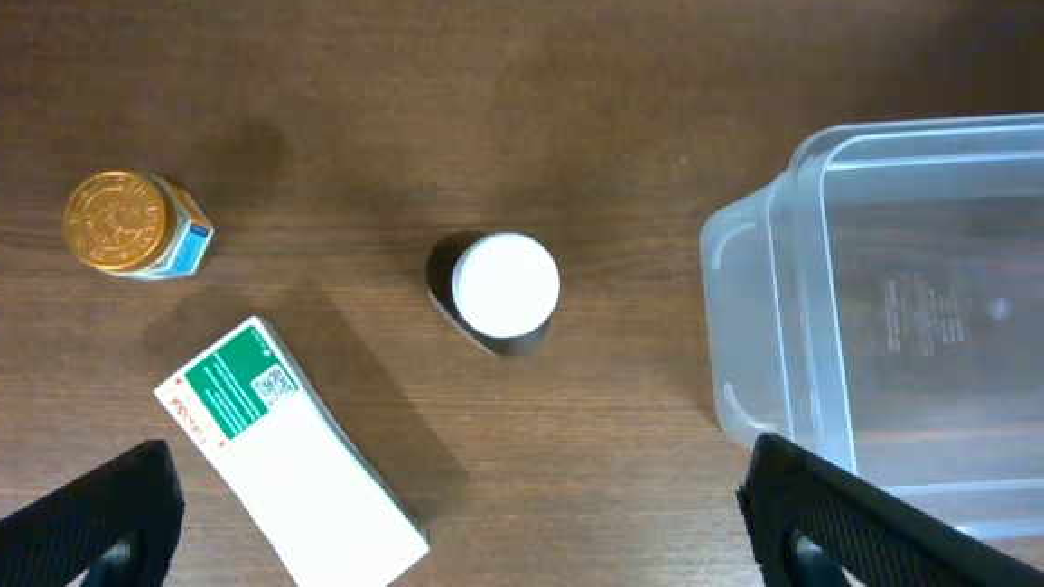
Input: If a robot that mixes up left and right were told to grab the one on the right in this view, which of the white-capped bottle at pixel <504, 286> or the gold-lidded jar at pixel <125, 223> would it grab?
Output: The gold-lidded jar.
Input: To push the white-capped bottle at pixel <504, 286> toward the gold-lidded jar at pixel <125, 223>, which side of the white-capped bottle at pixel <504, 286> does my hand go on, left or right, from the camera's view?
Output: Right.
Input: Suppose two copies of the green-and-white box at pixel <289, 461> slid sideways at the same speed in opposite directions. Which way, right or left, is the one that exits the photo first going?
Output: Left.
